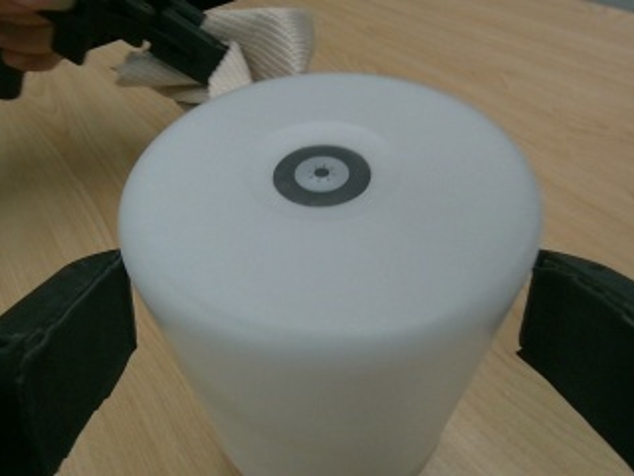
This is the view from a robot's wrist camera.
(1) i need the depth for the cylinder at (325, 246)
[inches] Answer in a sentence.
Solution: From the viewpoint of this photo, the cylinder at (325, 246) is 2.6 inches away.
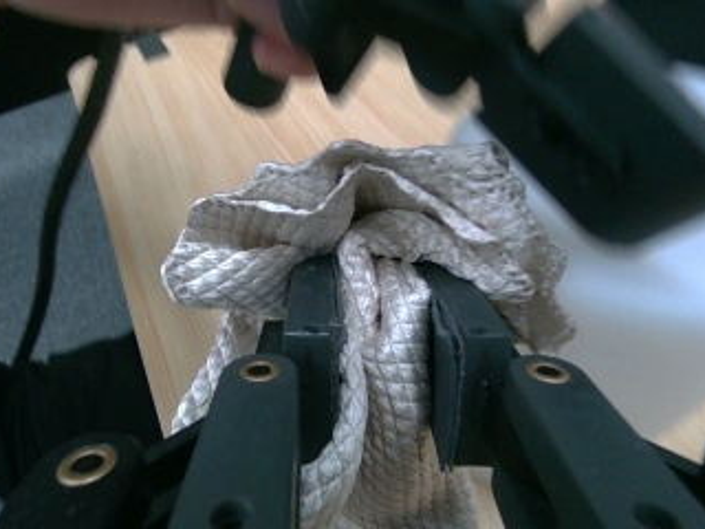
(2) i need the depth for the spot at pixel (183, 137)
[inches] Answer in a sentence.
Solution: From the viewpoint of this photo, the spot at pixel (183, 137) is 12.8 inches away.
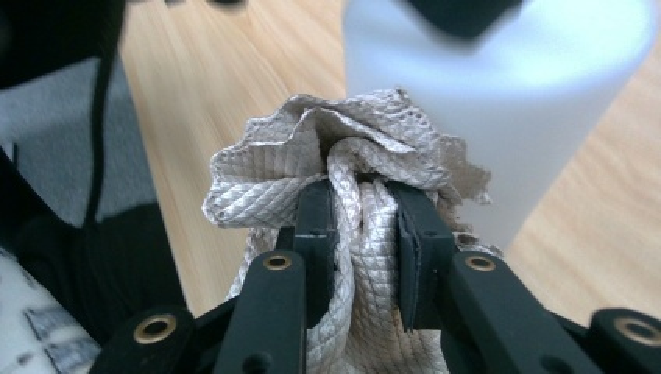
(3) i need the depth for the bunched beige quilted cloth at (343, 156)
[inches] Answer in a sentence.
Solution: From the viewpoint of this photo, the bunched beige quilted cloth at (343, 156) is 3.8 inches away.
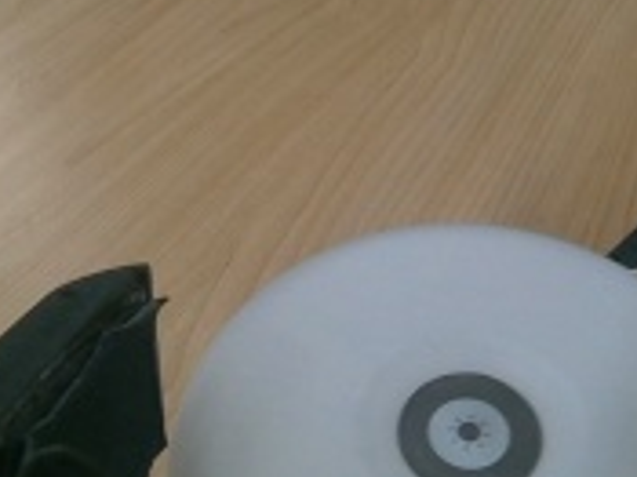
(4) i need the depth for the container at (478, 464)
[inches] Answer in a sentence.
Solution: From the viewpoint of this photo, the container at (478, 464) is 3.9 inches away.
